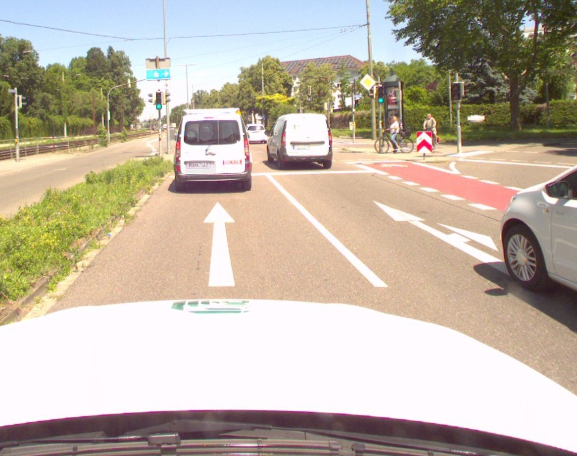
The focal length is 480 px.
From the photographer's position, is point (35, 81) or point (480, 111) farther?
point (35, 81)

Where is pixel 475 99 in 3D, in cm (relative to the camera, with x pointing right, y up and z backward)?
(2201, 1547, -6040)

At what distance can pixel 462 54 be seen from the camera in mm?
40796

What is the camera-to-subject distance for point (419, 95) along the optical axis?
2311 inches

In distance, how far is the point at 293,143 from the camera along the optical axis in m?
14.9

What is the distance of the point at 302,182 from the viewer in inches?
482

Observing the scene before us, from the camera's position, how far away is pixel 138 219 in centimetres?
763

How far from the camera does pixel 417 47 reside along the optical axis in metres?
42.9

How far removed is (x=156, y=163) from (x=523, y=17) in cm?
3343

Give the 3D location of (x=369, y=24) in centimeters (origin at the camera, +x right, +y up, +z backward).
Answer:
(623, 1531, -3609)

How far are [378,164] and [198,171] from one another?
28.0ft

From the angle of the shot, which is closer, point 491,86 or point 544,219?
point 544,219

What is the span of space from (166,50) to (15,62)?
154ft

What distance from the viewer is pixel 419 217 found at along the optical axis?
27.2 ft

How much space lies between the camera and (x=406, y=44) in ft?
136

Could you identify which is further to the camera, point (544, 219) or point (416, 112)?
point (416, 112)

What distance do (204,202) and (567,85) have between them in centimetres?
7318

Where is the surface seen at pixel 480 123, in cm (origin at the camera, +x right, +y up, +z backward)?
(2021, 1138, -5476)

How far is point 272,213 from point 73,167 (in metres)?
12.8

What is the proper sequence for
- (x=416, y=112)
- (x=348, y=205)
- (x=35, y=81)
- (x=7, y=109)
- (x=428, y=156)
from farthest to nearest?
(x=35, y=81) → (x=416, y=112) → (x=7, y=109) → (x=428, y=156) → (x=348, y=205)

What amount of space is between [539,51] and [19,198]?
36.1 metres

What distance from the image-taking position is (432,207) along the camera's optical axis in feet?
30.3

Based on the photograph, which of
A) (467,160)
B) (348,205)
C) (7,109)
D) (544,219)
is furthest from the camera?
(7,109)
